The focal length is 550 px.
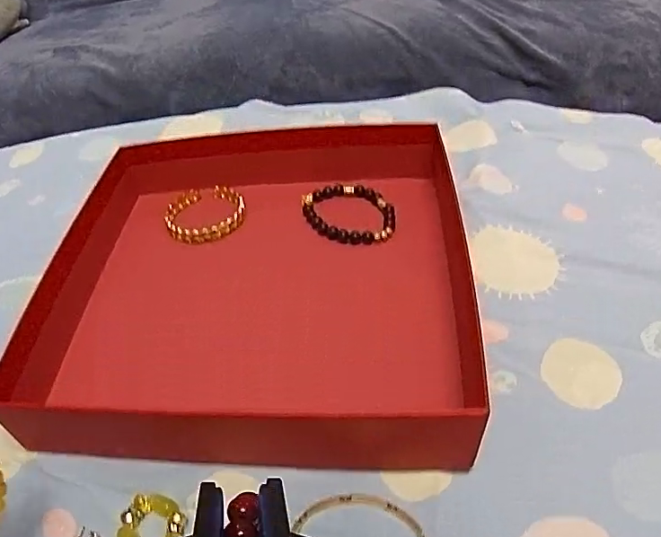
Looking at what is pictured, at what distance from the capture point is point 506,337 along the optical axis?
0.297 meters

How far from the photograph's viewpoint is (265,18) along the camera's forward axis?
0.896 m

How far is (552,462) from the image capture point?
9.44 inches

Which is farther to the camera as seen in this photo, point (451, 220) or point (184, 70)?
point (184, 70)

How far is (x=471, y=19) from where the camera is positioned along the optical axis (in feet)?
2.801

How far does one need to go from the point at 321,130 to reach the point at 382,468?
0.242m

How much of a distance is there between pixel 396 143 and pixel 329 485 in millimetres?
248

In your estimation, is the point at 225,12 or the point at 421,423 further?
the point at 225,12

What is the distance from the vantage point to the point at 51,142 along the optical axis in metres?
0.549

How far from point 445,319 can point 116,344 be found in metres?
0.194

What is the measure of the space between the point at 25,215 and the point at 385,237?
0.315 m

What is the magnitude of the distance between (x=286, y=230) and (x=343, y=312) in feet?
0.286

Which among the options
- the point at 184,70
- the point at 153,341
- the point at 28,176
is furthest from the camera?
the point at 184,70

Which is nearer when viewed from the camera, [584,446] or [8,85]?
[584,446]

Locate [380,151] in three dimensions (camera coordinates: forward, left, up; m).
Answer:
(0.399, -0.037, 0.085)

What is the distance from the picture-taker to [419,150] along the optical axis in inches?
15.60

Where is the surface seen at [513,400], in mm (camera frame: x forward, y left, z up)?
(267, -94, -63)

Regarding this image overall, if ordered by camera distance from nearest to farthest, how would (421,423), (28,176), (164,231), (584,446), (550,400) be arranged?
1. (421,423)
2. (584,446)
3. (550,400)
4. (164,231)
5. (28,176)

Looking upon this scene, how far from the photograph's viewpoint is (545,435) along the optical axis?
25.1 centimetres

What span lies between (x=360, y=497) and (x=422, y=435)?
1.75 inches

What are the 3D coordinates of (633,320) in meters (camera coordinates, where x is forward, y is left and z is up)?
(0.299, -0.184, -0.023)

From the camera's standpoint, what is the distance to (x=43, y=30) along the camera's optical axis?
109.6cm

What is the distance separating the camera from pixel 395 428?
8.54 inches
